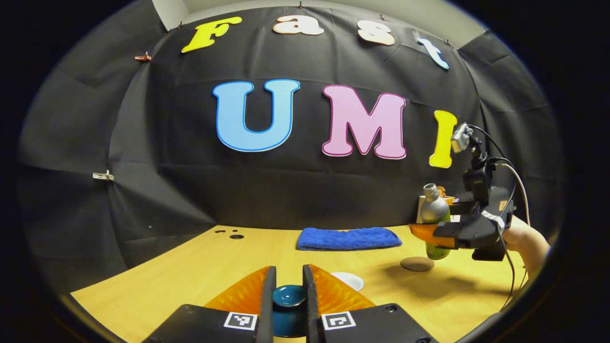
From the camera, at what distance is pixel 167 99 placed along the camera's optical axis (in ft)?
1.905

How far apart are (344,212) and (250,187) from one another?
0.393 m

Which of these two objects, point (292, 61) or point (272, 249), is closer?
point (272, 249)

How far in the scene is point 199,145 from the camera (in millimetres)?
631

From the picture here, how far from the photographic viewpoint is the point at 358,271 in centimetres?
37.2

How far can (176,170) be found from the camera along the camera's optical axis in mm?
624

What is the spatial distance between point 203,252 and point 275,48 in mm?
935

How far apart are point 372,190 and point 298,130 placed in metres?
0.400

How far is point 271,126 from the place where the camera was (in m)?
0.655

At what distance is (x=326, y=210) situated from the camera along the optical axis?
0.712 m

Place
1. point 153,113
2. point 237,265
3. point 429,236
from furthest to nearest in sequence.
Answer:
1. point 153,113
2. point 237,265
3. point 429,236

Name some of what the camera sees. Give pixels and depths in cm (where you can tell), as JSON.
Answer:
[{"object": "white teacup", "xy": [347, 281]}, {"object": "teal teacup lid", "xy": [289, 296]}, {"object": "round coaster", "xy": [417, 264], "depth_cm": 36.3}, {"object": "wooden table", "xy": [180, 270], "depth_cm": 27.5}]

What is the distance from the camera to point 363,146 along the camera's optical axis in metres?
0.692

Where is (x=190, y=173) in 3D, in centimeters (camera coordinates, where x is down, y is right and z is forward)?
(0.3, -45.5, 63.6)

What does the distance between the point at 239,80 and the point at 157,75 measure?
44.6 cm

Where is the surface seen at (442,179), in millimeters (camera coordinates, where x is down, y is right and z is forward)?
(32, 707, 748)

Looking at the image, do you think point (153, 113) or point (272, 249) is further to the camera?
point (153, 113)

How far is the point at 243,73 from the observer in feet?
2.066
